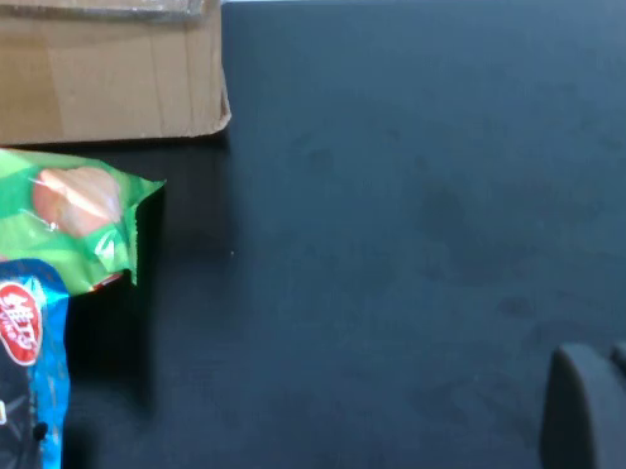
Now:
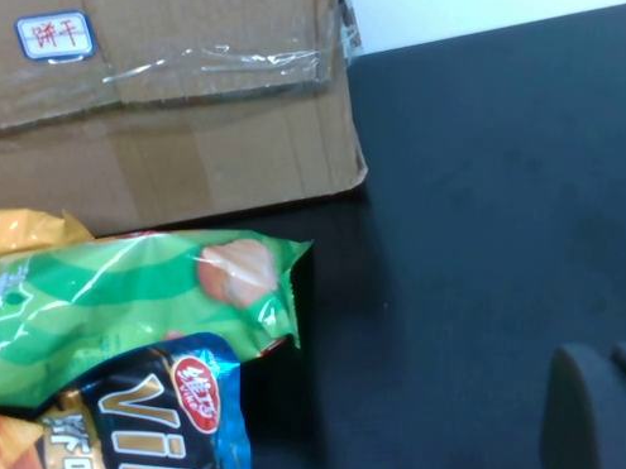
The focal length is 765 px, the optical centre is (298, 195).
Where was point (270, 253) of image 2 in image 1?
[117, 185]
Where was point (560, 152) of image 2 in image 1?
[420, 123]
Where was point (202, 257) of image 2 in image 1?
[40, 179]
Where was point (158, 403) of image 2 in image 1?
out of view
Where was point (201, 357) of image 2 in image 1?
[26, 285]
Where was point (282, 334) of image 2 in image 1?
[119, 269]
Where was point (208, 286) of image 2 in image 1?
[42, 211]
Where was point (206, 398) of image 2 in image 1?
[27, 329]
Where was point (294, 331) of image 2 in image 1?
[132, 267]
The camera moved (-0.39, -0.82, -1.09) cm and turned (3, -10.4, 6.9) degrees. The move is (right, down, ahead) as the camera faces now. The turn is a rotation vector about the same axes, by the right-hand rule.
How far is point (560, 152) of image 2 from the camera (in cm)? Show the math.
Same point in image 1: (420, 123)
Lens distortion: small
Corrected for the turn = (420, 123) rotated by (-3, 10.4, -6.9) degrees = (559, 138)
Parallax in y = 138 − 152 = -14 px
Pixels from centre = 138 − 195 = -57 px
Depth = (focal length × move down − pixels from centre × move ahead) ÷ parallax = (765 × (-0.82) − (-57) × (-1.09)) ÷ (-14) = (-627.3 − 62.13) ÷ (-14) = -689.43 ÷ (-14) = 49.2 cm
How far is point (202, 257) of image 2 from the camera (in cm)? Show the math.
Same point in image 1: (40, 179)
Lens distortion: small
Corrected for the turn = (40, 179) rotated by (-3, 10.4, -6.9) degrees = (189, 241)
Parallax in y = 241 − 257 = -16 px
Pixels from centre = 241 − 195 = 46 px
Depth = (focal length × move down − pixels from centre × move ahead) ÷ parallax = (765 × (-0.82) − 46 × (-1.09)) ÷ (-16) = (-627.3 − (-50.14)) ÷ (-16) = -577.16 ÷ (-16) = 36.1 cm
